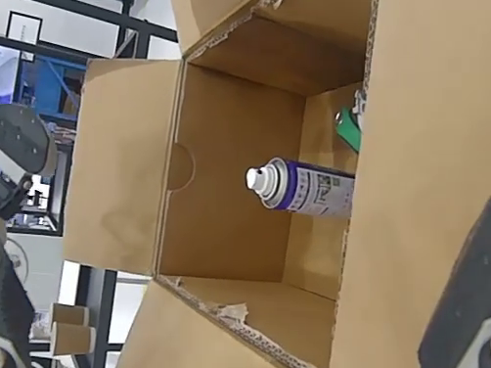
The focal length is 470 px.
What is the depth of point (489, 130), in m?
0.144
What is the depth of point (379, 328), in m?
0.192
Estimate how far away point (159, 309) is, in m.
0.428
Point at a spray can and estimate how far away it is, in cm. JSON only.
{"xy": [297, 187], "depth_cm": 39.1}
